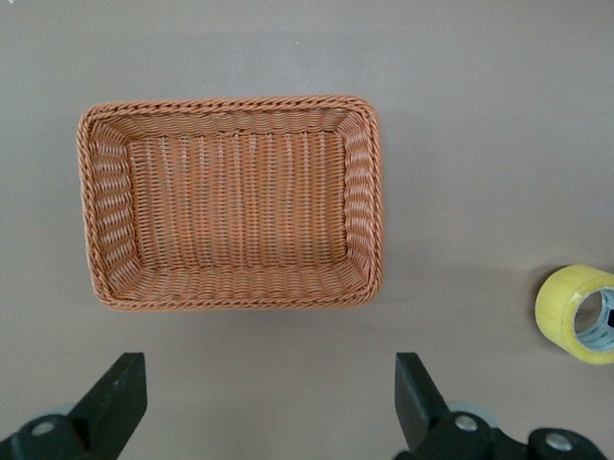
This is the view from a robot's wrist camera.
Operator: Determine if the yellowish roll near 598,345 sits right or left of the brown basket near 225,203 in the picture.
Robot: right
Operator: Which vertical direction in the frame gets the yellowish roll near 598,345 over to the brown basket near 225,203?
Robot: up
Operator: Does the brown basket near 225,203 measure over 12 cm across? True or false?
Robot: true
